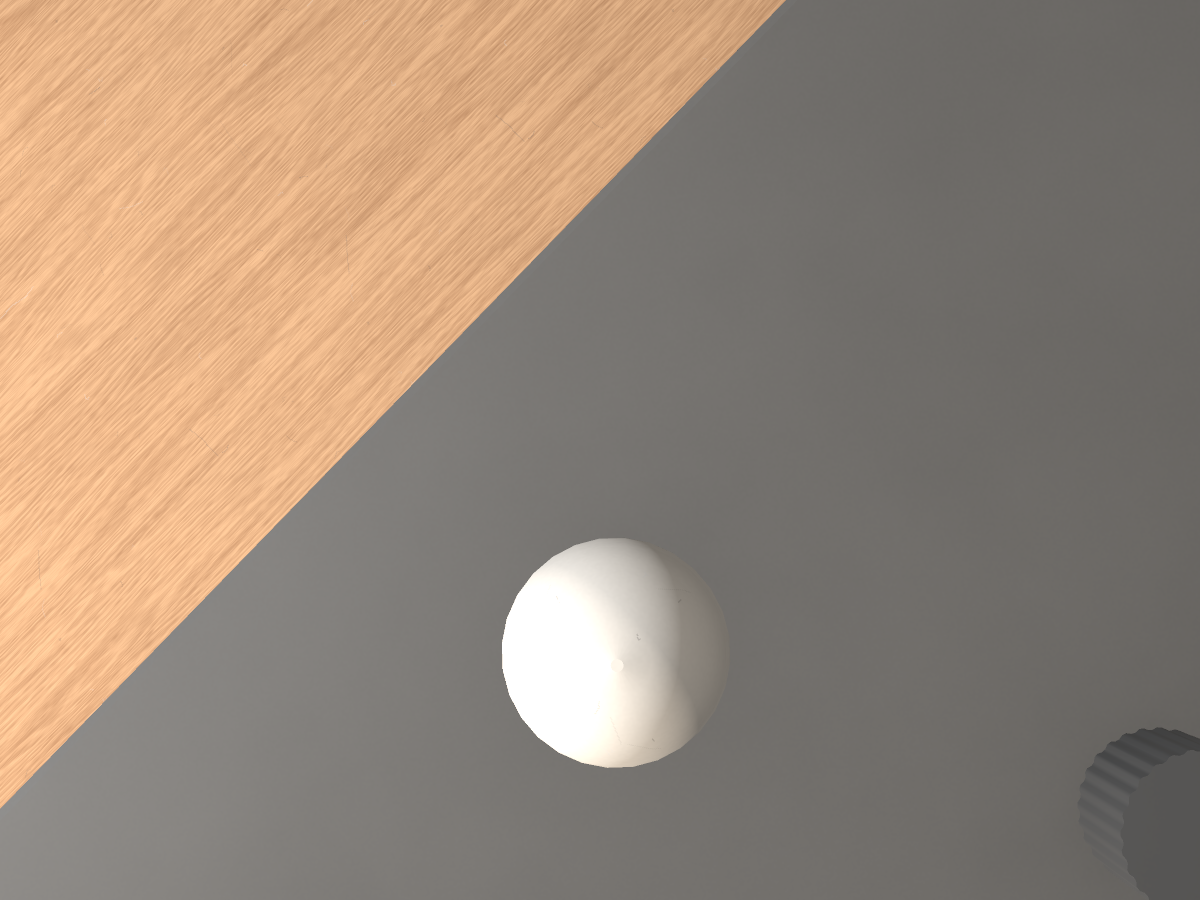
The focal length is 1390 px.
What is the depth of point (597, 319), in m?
0.29
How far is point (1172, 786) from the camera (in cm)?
26.0
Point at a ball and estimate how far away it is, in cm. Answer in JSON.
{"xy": [616, 652], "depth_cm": 24.1}
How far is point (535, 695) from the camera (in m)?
0.25
